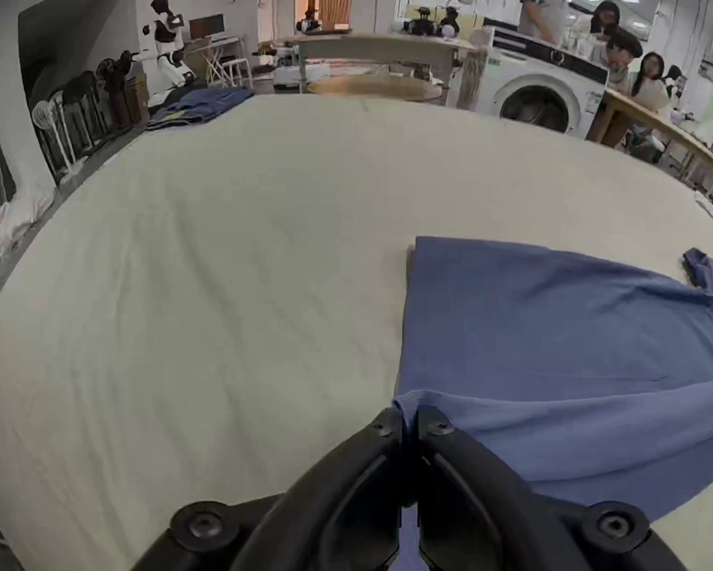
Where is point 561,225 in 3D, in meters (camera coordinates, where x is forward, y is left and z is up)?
(0.310, -0.273, 0.082)

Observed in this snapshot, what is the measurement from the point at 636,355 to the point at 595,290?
0.08m

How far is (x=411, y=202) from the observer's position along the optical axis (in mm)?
331

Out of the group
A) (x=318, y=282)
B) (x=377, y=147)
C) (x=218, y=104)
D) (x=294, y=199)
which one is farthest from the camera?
(x=218, y=104)

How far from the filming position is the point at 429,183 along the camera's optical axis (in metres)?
0.36

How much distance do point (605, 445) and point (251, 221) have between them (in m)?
0.39

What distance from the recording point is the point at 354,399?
0.614 ft

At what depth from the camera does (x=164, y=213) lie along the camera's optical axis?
0.33 meters

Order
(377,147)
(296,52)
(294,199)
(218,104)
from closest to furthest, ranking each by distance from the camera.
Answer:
(294,199), (377,147), (218,104), (296,52)

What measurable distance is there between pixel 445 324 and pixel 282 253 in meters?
0.17

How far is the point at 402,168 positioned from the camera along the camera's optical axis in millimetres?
391

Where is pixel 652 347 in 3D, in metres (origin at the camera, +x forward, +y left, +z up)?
(0.178, -0.299, -0.067)

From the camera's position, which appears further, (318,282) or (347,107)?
(347,107)

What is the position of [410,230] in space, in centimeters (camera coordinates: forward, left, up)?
(29.7, -5.6, 5.9)

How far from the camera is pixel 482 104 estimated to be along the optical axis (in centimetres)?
99.3

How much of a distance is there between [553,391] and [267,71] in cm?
497.5

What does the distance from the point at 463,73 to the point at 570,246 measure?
131.3 cm

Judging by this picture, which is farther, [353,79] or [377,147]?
[353,79]

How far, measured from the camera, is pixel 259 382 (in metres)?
0.20

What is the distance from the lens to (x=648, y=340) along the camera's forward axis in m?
0.18

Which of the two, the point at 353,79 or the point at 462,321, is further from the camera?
the point at 353,79

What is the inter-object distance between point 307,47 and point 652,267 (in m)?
1.48

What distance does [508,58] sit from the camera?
79.1 centimetres
